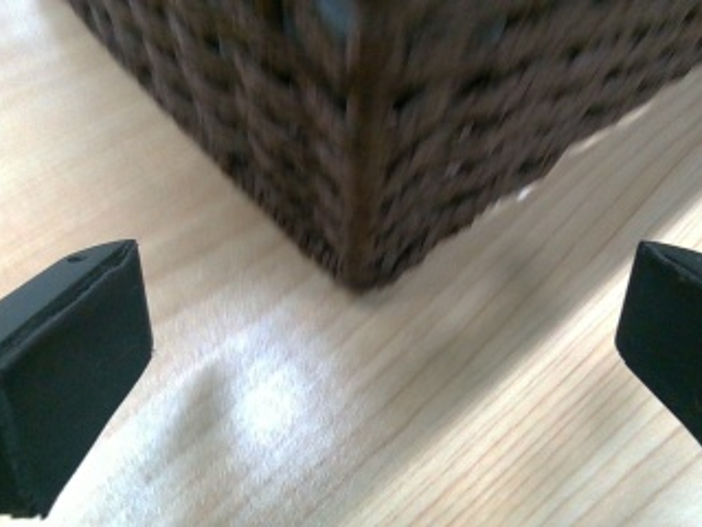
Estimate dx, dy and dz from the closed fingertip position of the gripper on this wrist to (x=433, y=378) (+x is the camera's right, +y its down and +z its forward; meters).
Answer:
(0.010, 0.027, 0.007)

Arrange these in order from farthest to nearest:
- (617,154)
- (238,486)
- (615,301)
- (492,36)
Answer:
(617,154), (615,301), (238,486), (492,36)

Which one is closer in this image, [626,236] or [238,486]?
[238,486]

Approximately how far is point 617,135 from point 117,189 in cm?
16.1

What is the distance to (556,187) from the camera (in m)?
0.147

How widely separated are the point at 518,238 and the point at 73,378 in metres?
0.115

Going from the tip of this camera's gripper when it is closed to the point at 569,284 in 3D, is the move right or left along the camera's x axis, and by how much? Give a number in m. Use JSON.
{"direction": "right", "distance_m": 0.050}

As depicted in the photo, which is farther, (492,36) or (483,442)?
(483,442)

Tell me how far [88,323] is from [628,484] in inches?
4.60

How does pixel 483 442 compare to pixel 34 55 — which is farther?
pixel 34 55

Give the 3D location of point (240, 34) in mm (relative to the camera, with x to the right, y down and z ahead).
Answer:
(-20, -41, 85)

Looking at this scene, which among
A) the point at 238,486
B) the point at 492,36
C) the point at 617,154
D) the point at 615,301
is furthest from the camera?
the point at 617,154

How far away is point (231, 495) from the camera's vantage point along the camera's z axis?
0.105 meters

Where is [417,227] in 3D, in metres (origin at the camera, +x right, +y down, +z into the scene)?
(0.016, -0.009, 0.114)

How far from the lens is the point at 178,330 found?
0.404 ft

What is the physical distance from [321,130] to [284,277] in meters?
0.056

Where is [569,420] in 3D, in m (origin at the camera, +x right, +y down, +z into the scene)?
(0.053, 0.038, 0.114)

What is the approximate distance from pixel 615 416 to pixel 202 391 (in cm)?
10.1

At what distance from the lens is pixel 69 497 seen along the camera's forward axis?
4.12 inches

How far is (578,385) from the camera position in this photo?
0.118 metres

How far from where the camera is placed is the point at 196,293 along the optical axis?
128mm

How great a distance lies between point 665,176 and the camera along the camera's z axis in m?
0.150

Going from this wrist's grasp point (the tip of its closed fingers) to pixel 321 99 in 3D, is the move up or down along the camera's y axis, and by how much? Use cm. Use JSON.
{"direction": "up", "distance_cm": 2.8}

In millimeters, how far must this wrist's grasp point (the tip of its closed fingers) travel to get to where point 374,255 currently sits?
6

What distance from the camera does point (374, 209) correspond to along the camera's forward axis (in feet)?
0.309

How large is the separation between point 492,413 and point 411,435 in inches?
0.81

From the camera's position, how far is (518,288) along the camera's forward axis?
0.429 feet
